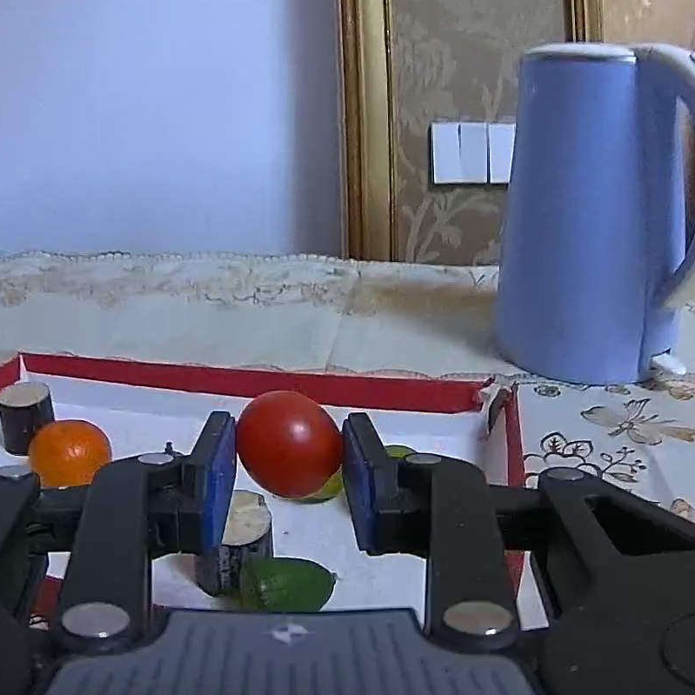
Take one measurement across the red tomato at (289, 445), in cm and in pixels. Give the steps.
Actual span ~ 2.5 cm
Edge pixels: (289, 390), (289, 500)
Span in the image = 500 - 390 = 110 px
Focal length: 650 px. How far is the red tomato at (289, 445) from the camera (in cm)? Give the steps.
Depth = focal length * actual span / span in the image = 650 * 2.5 / 110 = 14.8 cm
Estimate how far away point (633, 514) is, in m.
0.07
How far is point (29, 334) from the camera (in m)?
0.55
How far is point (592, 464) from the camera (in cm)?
31.7
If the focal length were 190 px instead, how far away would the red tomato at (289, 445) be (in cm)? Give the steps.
Depth = focal length * actual span / span in the image = 190 * 2.5 / 110 = 4.3 cm
